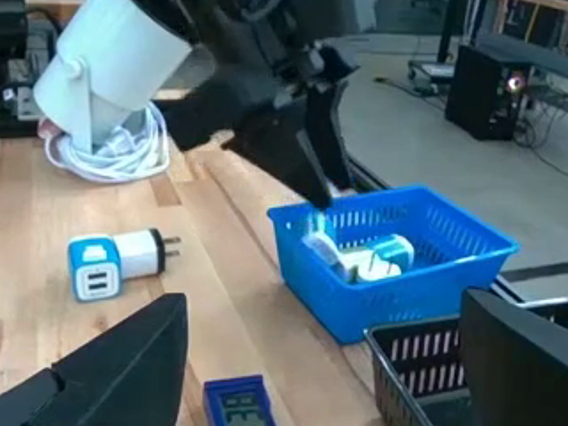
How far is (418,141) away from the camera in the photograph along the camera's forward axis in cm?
351.7

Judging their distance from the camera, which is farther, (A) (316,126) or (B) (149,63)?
(B) (149,63)

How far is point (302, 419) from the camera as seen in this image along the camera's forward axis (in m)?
0.329

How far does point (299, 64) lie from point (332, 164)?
80mm

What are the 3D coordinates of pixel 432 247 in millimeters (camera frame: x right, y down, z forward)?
(123, 29, 479)

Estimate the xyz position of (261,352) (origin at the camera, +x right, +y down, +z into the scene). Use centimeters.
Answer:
(-1.5, 9.1, 37.7)

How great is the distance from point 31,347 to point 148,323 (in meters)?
0.311

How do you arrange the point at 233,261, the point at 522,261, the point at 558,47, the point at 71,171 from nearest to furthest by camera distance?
the point at 233,261 < the point at 71,171 < the point at 522,261 < the point at 558,47

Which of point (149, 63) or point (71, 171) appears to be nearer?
point (149, 63)

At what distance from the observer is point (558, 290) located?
213.3 centimetres

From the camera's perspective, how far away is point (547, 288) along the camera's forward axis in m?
2.139

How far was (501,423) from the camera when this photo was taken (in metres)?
0.089

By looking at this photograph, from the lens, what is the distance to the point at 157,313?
0.310ft

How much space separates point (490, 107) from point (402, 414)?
3.481 metres

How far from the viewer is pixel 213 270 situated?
1.501 ft

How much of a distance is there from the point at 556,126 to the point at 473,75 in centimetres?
80.2

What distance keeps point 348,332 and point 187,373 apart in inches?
4.22

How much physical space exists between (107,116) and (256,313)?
0.927 feet

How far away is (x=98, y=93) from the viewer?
1.828 ft

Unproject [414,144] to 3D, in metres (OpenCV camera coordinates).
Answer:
(0.774, -0.404, 3.449)

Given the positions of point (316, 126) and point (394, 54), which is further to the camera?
point (394, 54)

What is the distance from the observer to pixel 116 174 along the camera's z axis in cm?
57.5

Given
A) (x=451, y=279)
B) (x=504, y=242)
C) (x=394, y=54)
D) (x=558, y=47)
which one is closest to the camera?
(x=451, y=279)
